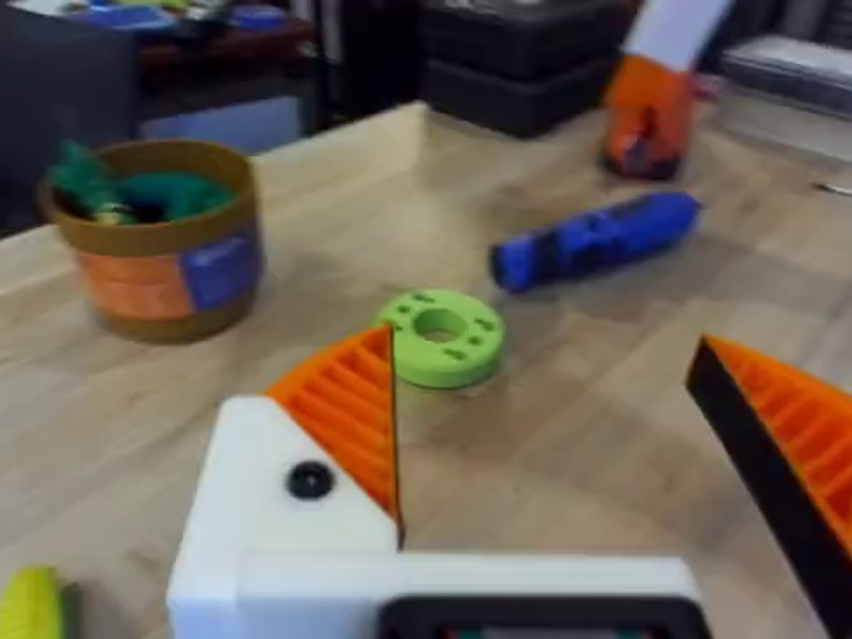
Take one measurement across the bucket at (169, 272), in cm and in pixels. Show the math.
Actual size ≈ 12.6 cm
Edge pixels: (83, 280), (255, 191)
Size in the image = √((255 − 83)² + (280 − 191)²) = 194 px
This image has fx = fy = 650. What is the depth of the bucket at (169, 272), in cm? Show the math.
Depth = focal length × actual size ÷ size in the image = 650 × 12.6 ÷ 194 = 42.2 cm
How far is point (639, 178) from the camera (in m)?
0.676
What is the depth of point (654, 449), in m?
0.384
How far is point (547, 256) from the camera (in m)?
0.499
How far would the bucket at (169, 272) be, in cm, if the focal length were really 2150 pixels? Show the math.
Depth = focal length × actual size ÷ size in the image = 2150 × 12.6 ÷ 194 = 139.6 cm
